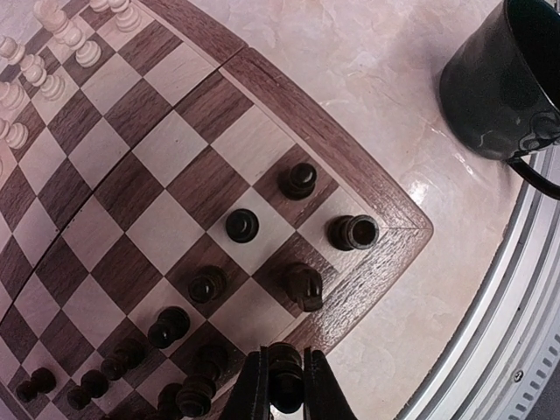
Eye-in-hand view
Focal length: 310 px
Seen from the camera, the spot at pixel (496, 42) lies at a depth of eleven centimetres.
Of the spot at pixel (232, 244) and the spot at pixel (473, 341), the shallower in depth is the spot at pixel (232, 244).
In the comparison between the spot at pixel (18, 245) and the spot at pixel (531, 264), the closer to the camera is the spot at pixel (18, 245).
The distance between the lens and the spot at pixel (167, 117) is fifteen centimetres.
The distance from the camera to the spot at pixel (85, 371) is thirteen centimetres.
The actual distance between the spot at pixel (531, 264) and the spot at pixel (473, 341) is close to seven centimetres.
The spot at pixel (18, 245) and the spot at pixel (496, 42) sit about twenty-eight centimetres from each other.
